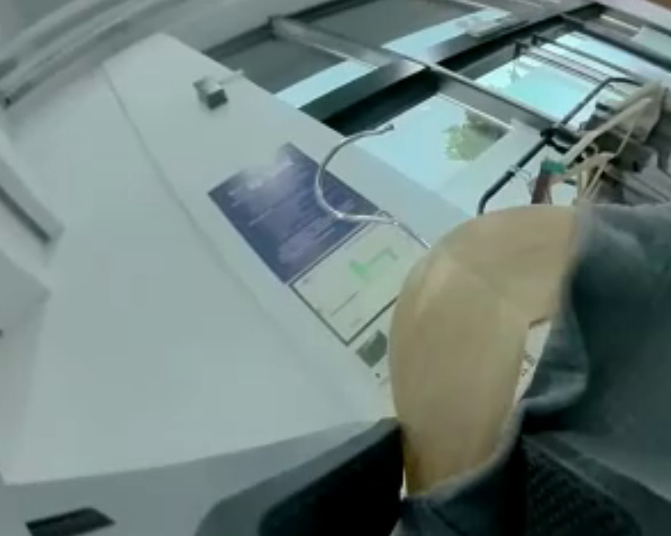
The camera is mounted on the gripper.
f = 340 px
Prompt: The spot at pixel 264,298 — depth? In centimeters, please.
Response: 80.7

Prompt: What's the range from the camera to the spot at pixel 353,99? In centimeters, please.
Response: 154.5

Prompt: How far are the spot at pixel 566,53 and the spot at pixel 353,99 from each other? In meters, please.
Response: 1.423

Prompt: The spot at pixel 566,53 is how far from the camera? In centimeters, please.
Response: 158.4

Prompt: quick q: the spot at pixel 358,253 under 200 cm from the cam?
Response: Yep

